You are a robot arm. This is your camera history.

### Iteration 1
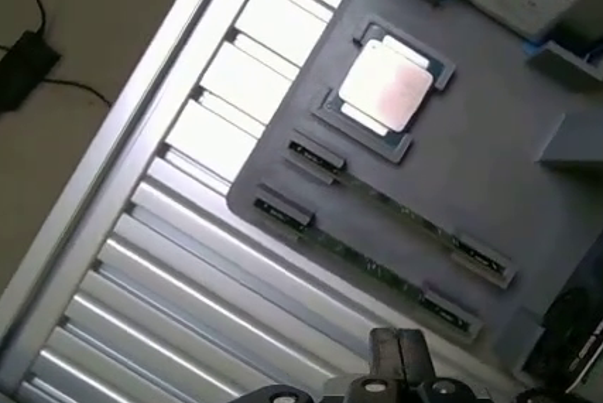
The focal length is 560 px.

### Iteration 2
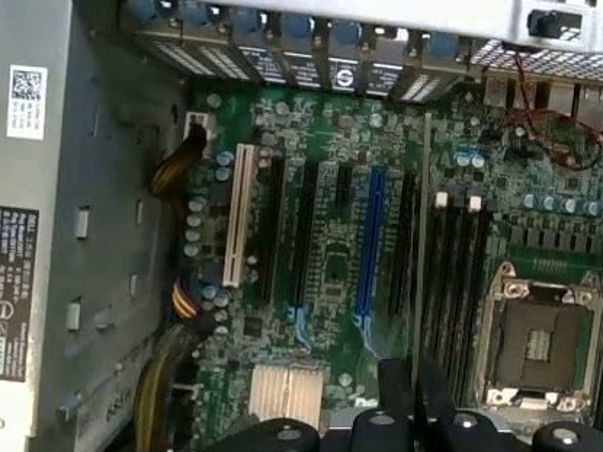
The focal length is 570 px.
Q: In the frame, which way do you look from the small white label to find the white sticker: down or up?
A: up
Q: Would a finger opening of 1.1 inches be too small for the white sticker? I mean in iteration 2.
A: No.
